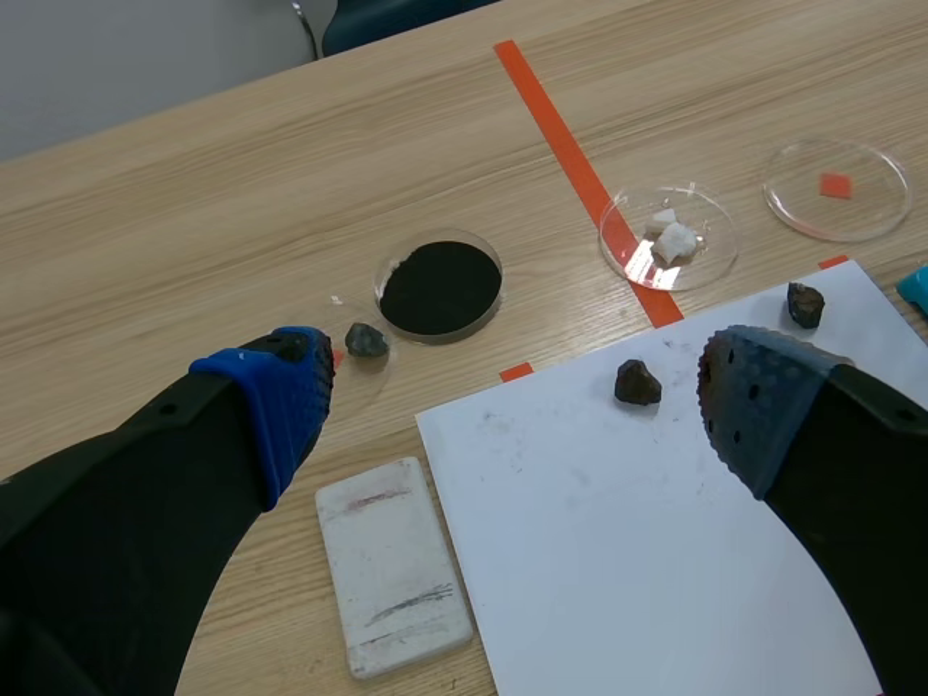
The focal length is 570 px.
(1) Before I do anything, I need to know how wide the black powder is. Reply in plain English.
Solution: 3.1 in wide.
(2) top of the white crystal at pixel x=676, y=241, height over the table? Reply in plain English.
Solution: It reaches 0.6 in.
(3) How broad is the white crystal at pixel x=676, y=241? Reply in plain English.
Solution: 1.0 in, roughly.
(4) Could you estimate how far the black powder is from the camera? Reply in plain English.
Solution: Its depth is about 15.3 in.
